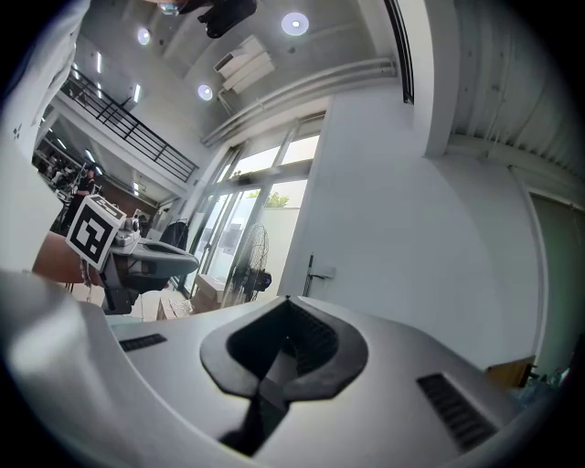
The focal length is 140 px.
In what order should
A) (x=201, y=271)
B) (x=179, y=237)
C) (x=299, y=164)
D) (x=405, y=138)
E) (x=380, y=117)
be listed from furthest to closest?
1. (x=179, y=237)
2. (x=201, y=271)
3. (x=299, y=164)
4. (x=380, y=117)
5. (x=405, y=138)

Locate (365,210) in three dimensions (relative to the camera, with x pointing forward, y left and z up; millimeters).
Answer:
(1016, -605, 153)

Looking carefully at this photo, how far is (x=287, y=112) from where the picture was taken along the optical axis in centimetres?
296.8

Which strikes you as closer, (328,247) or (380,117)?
(328,247)

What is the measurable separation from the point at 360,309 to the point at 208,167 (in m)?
5.48

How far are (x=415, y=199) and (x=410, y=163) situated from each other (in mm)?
408

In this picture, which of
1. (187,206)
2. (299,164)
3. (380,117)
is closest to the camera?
(380,117)

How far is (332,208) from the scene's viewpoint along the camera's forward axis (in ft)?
3.84

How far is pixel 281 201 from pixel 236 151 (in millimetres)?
3796

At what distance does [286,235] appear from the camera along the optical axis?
175.9 cm

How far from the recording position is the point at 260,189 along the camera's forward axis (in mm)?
2438

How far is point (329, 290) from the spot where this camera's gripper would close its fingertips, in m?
0.95

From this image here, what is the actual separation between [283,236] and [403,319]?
4.828 ft

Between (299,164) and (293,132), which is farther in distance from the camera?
(293,132)

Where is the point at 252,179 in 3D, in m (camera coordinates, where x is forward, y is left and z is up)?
(2.686, 0.749, 1.029)

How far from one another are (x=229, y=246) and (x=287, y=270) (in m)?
1.52

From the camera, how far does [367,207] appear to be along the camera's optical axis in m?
1.01

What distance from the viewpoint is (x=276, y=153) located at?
111.88 inches

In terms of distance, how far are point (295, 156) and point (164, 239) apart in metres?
3.60

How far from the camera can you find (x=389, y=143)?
3.643 ft

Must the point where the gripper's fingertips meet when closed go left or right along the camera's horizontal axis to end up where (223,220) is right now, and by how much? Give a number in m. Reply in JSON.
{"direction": "left", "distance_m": 1.346}

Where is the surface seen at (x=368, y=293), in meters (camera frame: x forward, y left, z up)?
(0.787, -0.522, -0.422)

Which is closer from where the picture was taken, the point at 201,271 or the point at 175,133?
the point at 201,271

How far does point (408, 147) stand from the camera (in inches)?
39.01

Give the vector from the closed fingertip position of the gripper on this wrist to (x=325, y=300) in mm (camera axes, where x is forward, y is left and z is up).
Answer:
(801, -268, -451)

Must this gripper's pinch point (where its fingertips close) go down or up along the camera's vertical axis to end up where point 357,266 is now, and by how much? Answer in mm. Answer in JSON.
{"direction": "down", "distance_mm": 204}

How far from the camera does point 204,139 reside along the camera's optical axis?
497.2cm
